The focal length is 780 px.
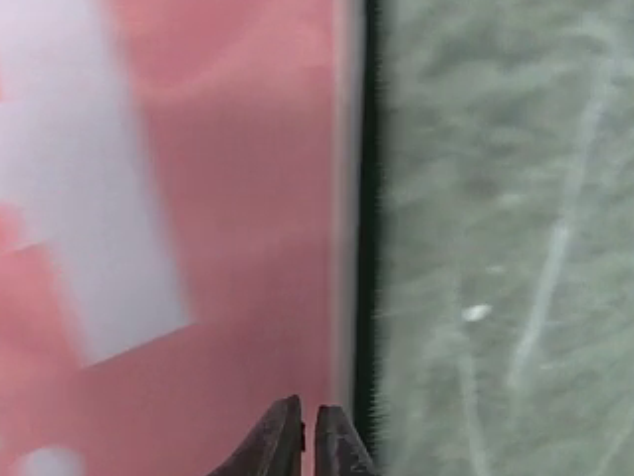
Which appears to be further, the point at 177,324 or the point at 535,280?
the point at 535,280

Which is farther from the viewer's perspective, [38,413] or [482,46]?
[482,46]

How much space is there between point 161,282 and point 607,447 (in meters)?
0.20

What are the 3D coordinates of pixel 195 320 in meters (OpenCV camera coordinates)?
(-0.029, 0.020, 0.186)

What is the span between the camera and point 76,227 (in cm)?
16.8

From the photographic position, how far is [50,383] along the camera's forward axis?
0.565 ft

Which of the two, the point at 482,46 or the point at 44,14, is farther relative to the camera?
the point at 482,46

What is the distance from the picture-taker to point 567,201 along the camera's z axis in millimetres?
263

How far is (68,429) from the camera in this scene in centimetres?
17.5

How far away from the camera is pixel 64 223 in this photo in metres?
0.17

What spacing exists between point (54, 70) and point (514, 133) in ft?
0.48

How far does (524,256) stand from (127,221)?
0.14m

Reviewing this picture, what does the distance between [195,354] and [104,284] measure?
2.9 centimetres

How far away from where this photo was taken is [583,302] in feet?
0.89

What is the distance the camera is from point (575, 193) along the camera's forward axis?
10.37 inches

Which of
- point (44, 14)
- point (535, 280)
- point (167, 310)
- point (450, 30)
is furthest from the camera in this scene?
point (535, 280)

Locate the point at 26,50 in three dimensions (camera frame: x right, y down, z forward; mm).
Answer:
(-57, -37, 159)

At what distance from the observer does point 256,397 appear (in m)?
0.20

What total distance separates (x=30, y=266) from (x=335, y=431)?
3.21 inches

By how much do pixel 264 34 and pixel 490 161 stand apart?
9.4 centimetres

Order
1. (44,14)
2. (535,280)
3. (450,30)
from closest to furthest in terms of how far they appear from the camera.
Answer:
(44,14) → (450,30) → (535,280)

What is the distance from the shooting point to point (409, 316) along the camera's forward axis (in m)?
0.25

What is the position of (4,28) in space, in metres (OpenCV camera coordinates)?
(-0.061, -0.040, 0.157)
